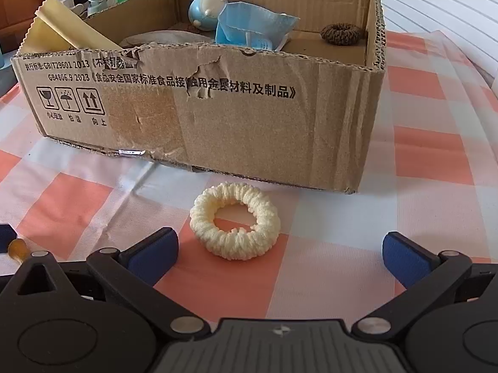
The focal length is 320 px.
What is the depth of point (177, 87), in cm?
14.5
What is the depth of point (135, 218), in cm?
15.8
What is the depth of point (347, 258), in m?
0.145
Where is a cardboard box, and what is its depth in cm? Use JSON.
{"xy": [291, 117], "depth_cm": 14.2}
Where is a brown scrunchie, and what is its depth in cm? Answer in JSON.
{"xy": [338, 34], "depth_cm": 30.2}
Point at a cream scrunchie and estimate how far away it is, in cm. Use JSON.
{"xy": [239, 243], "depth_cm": 13.9}
